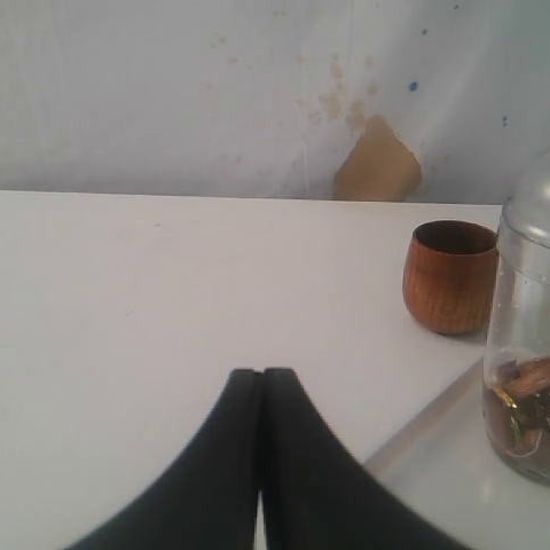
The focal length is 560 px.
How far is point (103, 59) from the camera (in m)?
0.689
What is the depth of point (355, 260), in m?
0.579
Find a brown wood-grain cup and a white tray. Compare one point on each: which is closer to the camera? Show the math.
Brown wood-grain cup: pixel (452, 276), depth ≈ 42.6 cm
White tray: pixel (437, 480), depth ≈ 33.0 cm
Compare the depths: 33.0 < 42.6
Answer: white tray
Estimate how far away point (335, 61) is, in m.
0.672
